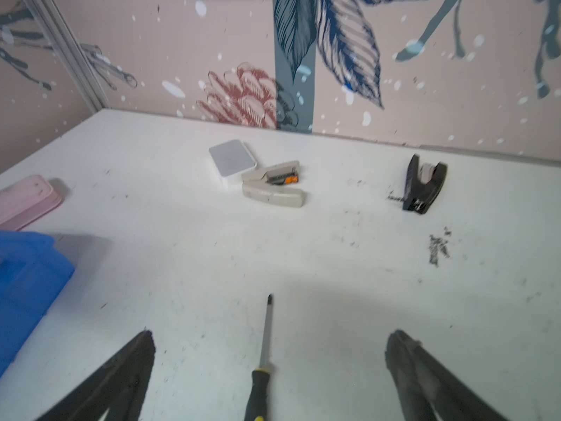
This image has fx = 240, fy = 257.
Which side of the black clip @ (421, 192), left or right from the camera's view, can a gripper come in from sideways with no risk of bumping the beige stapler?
right
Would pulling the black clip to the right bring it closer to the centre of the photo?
no
